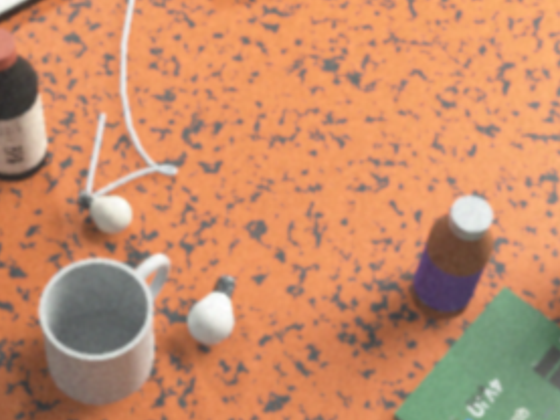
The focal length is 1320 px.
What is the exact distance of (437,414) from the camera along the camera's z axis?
1.00m

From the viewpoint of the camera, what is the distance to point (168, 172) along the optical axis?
1102 millimetres

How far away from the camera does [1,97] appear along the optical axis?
99.5 centimetres

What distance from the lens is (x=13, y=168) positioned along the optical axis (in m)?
1.07

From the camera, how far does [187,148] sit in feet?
3.68
